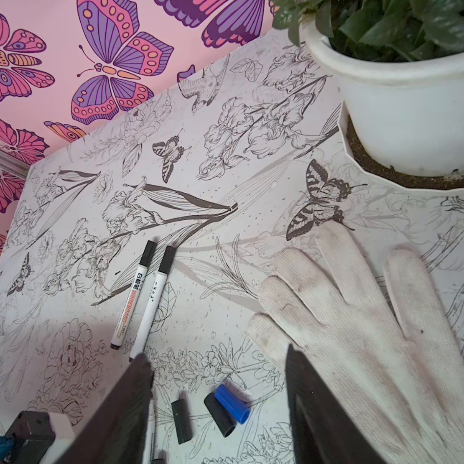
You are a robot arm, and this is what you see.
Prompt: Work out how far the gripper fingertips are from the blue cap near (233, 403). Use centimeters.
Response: 20.2 centimeters

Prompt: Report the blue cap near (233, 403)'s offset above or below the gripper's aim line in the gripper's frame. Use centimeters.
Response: 17.7 centimeters down

